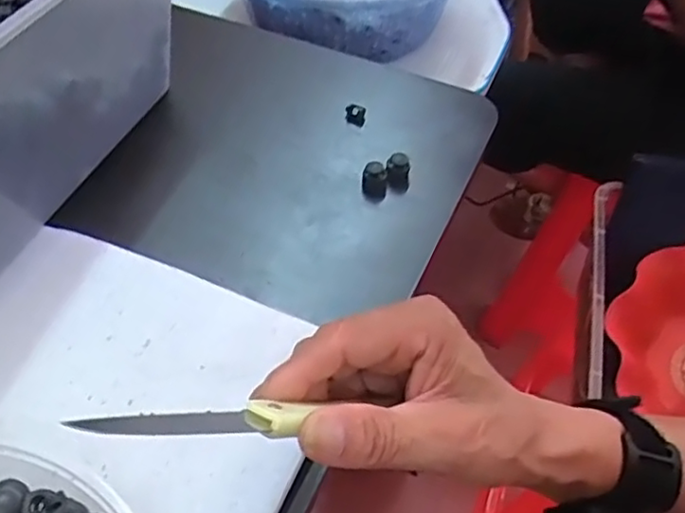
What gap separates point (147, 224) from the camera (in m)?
0.45

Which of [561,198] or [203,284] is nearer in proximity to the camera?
[203,284]

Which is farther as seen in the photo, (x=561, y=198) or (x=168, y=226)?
(x=561, y=198)

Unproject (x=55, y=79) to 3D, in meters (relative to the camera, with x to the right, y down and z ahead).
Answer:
(-0.164, -0.101, 0.376)

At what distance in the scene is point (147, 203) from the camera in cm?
47.1

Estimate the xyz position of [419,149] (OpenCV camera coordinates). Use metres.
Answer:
(0.057, -0.080, 0.493)

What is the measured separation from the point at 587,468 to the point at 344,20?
467 mm

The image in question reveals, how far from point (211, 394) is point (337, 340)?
0.371 feet

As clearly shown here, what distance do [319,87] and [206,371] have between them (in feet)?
0.82

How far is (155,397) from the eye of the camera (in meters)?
0.35

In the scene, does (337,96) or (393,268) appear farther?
(337,96)

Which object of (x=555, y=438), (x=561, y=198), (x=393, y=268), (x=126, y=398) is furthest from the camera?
(x=561, y=198)

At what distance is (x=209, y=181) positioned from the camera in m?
0.47

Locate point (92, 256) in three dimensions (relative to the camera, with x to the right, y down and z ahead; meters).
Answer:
(-0.152, 0.000, 0.399)

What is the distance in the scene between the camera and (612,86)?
87.7cm

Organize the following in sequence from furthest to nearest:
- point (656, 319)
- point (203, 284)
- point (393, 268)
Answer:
point (656, 319) > point (393, 268) > point (203, 284)

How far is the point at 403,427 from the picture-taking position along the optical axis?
0.838 ft

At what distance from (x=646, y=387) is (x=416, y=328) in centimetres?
47.8

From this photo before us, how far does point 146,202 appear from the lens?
472mm

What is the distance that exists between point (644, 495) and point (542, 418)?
76 mm

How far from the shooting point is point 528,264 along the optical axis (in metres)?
1.32

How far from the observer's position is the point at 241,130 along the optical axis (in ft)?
1.60

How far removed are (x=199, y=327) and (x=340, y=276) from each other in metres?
0.10
